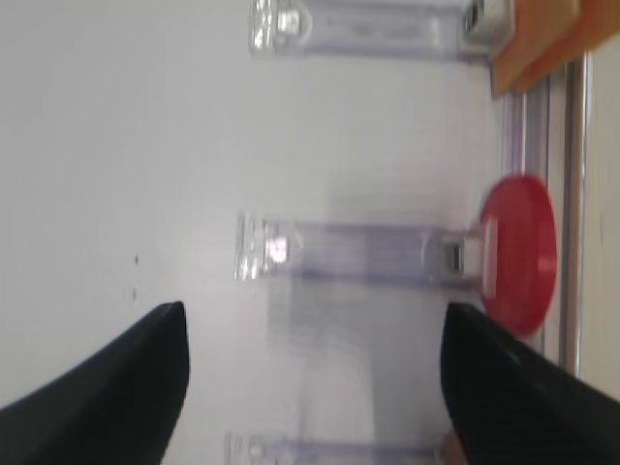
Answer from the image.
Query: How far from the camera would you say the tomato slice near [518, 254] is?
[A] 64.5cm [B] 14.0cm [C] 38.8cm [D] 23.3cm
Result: [D] 23.3cm
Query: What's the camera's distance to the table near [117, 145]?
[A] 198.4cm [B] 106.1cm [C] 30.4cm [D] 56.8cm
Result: [C] 30.4cm
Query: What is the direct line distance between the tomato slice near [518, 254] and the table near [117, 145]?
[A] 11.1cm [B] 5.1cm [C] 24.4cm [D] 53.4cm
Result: [C] 24.4cm
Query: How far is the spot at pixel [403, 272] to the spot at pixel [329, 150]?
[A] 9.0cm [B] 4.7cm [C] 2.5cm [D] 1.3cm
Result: [A] 9.0cm
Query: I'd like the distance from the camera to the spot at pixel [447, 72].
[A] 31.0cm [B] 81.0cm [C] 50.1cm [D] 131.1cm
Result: [A] 31.0cm
